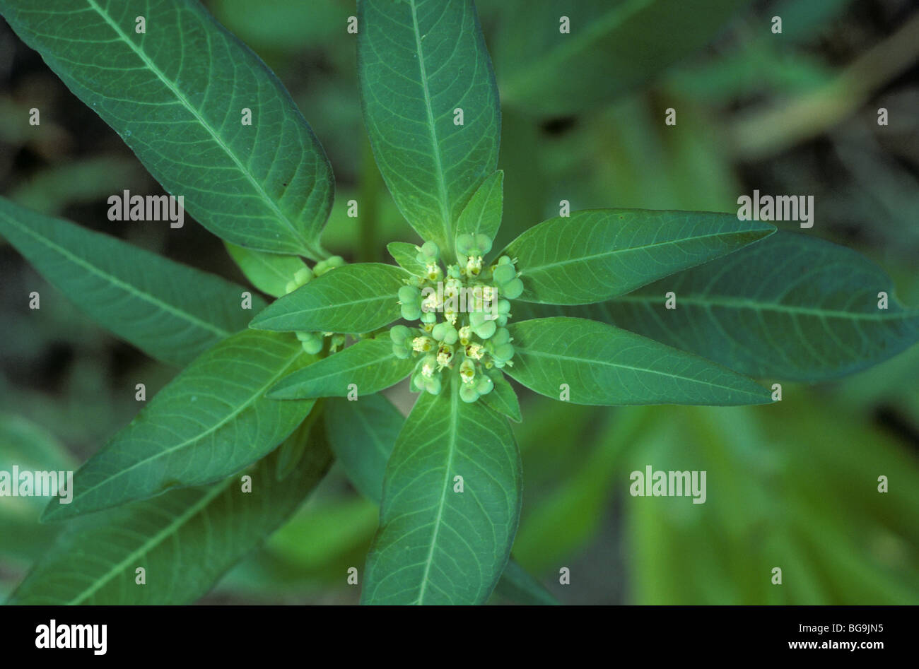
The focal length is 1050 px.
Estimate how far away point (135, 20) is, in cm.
16.6
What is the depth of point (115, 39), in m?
0.167
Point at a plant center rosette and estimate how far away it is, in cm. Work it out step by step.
Location: (458, 317)
Edges: (435, 394), (471, 234)
Apparent size = √((471 - 435)² + (394 - 234)²) = 164 px
Real size ≈ 2.7 cm
Depth = focal length · real size / apparent size = 1050 · 2.7 / 164 = 17.3 cm
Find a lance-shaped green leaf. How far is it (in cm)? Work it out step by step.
Location: (172, 537)
Edges: (9, 601), (329, 463)
Apparent size = √((329 - 9)² + (601 - 463)²) = 348 px
Real size ≈ 6.4 cm
Depth = focal length · real size / apparent size = 1050 · 6.4 / 348 = 19.3 cm
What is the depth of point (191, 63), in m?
0.169
